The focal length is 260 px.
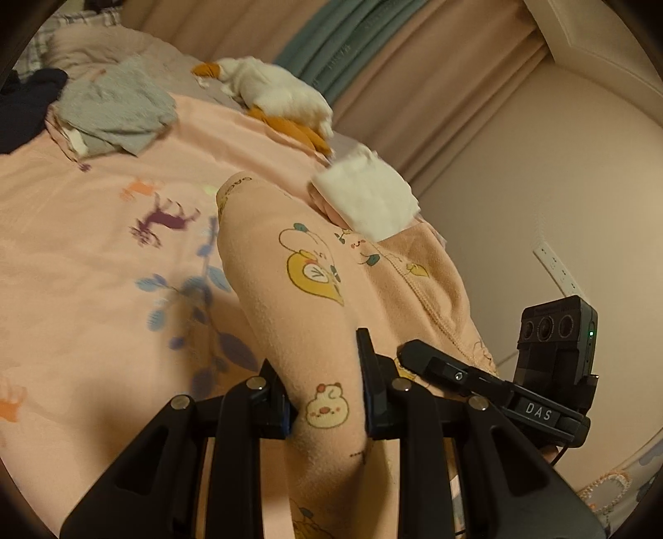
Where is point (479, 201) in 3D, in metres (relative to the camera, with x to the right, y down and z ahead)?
(0.878, -0.416, 1.304)

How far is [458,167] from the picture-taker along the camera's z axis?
1.477 metres

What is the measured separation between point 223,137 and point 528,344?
0.634m

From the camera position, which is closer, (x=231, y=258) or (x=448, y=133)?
(x=231, y=258)

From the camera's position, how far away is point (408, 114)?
1.237 m

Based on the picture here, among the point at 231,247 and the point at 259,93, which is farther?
the point at 259,93

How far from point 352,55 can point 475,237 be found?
46.83 inches

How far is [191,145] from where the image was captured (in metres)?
0.454

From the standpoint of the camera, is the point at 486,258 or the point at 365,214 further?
the point at 486,258

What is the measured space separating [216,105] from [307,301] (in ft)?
1.995

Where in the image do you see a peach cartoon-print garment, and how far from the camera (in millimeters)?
(331, 298), 108 millimeters

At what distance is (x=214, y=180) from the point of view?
1.437 feet

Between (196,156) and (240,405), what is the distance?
0.559 meters

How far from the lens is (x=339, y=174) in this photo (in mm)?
591

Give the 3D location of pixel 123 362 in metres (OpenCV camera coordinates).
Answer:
(-0.189, 0.083, 0.160)

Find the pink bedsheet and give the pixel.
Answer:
[83,257]

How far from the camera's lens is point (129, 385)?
0.151 metres

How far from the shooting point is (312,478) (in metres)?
0.069

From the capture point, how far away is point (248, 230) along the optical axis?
121 millimetres
